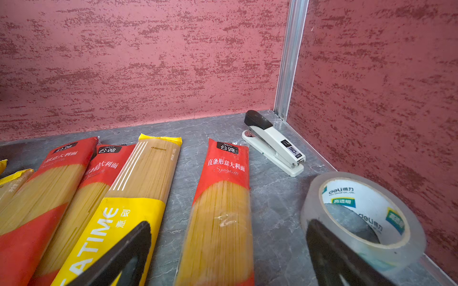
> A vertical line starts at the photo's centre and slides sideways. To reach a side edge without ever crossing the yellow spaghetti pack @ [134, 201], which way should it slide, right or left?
Right.
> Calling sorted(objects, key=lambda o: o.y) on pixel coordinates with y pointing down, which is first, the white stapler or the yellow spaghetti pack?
The white stapler.
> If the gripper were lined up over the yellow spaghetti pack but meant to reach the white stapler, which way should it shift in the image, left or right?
Right.
